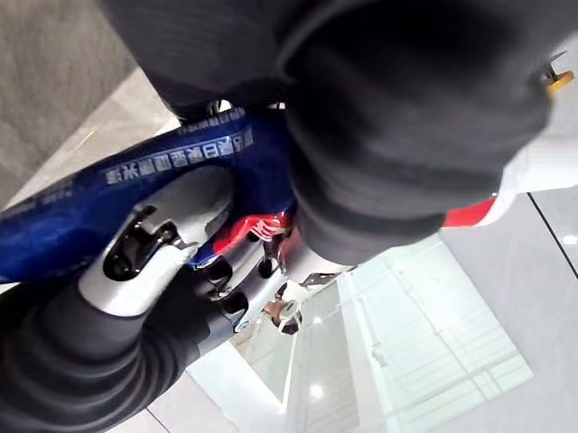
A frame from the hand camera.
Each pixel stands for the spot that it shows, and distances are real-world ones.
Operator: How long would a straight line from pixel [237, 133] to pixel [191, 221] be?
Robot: About 3.8 cm.
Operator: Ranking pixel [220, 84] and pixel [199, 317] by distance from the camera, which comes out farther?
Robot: Pixel [199, 317].
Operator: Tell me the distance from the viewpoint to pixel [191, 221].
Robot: About 8.7 cm.
